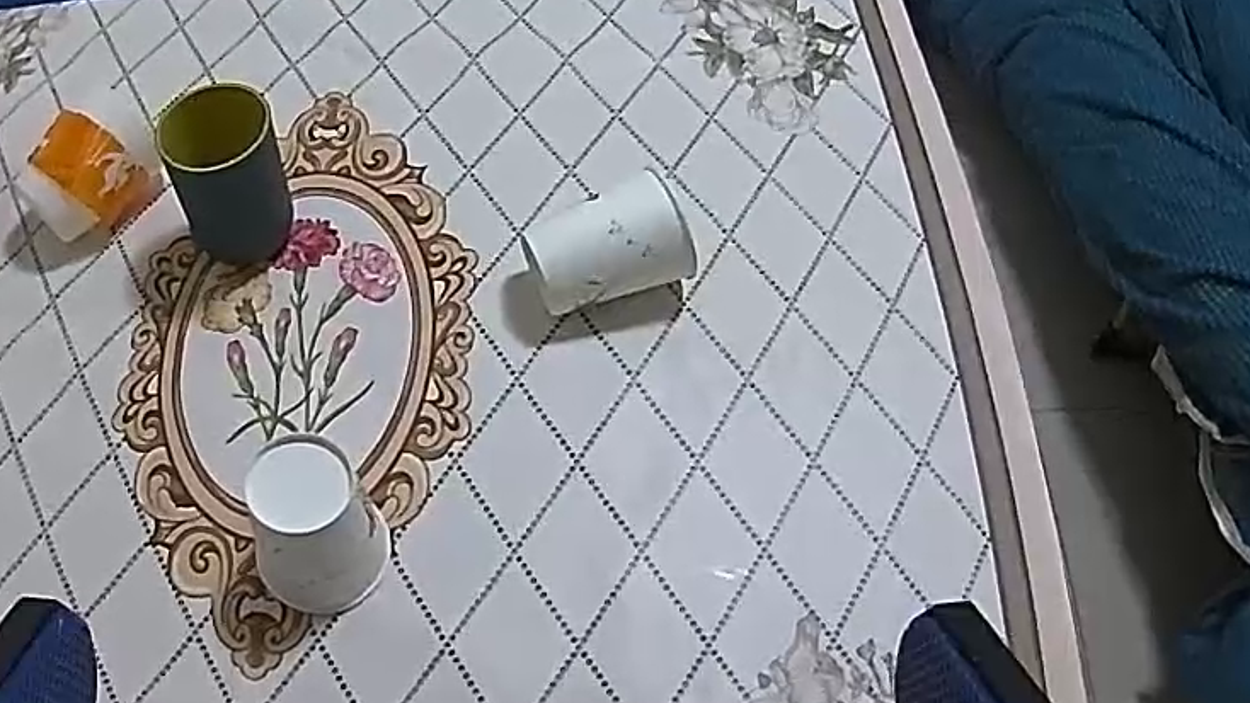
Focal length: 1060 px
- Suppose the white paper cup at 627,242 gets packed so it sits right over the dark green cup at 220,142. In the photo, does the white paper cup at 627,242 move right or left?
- left
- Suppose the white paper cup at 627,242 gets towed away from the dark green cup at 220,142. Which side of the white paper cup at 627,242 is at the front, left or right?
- right
